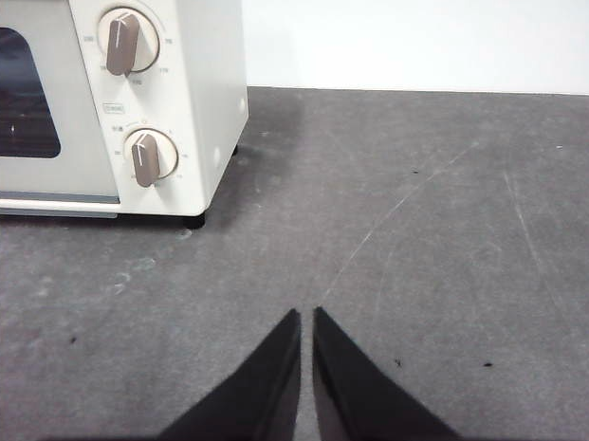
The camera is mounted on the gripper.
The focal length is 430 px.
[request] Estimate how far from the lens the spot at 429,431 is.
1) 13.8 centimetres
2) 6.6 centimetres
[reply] 2)
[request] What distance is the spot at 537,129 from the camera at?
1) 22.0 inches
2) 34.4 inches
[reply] 1)
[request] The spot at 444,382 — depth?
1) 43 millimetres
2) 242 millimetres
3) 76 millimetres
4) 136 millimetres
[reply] 2)
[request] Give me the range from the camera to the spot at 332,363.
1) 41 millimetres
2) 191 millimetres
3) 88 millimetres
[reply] 3)
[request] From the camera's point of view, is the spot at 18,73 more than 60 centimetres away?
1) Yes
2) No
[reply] 2)
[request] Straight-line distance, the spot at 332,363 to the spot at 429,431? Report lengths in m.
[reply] 0.026 metres
